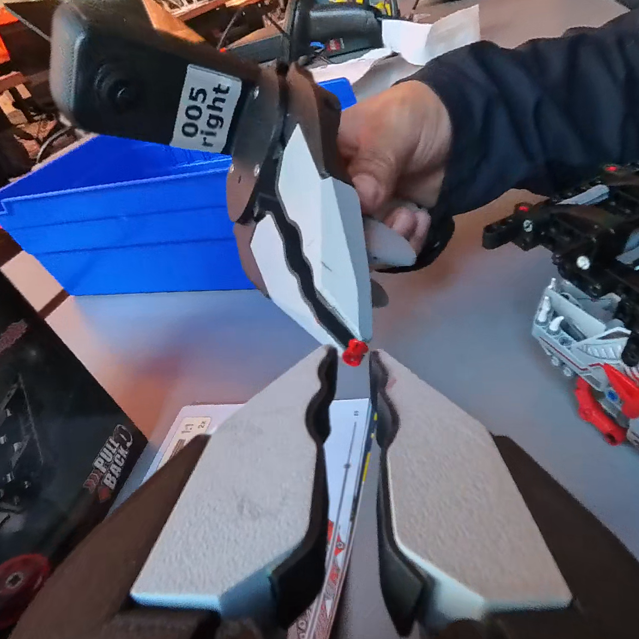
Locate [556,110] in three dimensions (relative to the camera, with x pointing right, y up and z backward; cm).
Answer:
(13.3, 11.2, -25.7)

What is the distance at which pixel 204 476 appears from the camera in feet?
0.27

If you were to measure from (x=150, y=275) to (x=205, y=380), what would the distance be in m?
0.16

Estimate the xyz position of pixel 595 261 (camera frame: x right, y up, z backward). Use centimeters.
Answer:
(10.6, 2.1, -16.6)

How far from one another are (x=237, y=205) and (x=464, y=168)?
127 millimetres

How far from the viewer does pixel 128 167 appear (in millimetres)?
567

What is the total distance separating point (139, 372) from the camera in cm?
34.1

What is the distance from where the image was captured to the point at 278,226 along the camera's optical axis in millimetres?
209

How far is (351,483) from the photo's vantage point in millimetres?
209

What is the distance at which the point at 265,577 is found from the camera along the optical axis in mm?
62

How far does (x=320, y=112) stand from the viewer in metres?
0.19

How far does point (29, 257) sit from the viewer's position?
609mm

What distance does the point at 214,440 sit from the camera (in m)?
0.09

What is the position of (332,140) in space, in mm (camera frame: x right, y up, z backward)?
(6, 68, -189)
